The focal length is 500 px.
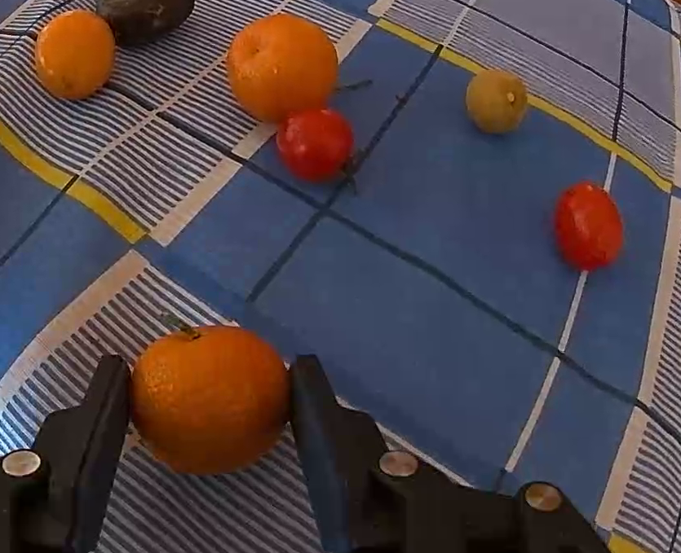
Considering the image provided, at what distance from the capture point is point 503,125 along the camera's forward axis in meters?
0.187

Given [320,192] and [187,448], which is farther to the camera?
[320,192]

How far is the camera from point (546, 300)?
0.165 meters

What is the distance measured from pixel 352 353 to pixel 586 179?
0.127 m

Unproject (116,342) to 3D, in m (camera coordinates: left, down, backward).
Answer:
(0.064, 0.020, -0.134)

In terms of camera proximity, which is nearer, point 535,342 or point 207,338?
point 207,338

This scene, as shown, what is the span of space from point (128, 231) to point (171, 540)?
9.7 centimetres

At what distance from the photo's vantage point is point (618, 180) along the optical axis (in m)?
0.195

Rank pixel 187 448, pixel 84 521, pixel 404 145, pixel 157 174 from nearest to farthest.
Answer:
pixel 84 521
pixel 187 448
pixel 157 174
pixel 404 145

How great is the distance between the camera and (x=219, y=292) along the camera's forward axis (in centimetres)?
14.9

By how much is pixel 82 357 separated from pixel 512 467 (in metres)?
0.132

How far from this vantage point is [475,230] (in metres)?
0.174

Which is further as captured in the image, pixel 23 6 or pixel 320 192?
pixel 23 6

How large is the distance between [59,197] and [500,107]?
16.9cm

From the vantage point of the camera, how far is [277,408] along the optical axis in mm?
106

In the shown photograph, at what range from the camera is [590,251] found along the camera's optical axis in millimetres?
161

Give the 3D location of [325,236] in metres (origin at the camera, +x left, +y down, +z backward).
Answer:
(0.005, -0.013, -0.164)

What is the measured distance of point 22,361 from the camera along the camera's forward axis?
126 millimetres

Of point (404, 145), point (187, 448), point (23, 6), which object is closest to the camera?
point (187, 448)

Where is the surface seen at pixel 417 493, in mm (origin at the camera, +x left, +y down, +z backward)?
(-14, 34, -75)

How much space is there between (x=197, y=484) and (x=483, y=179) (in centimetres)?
14.3

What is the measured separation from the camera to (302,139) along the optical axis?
0.519 ft

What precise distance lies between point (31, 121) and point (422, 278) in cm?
16.3
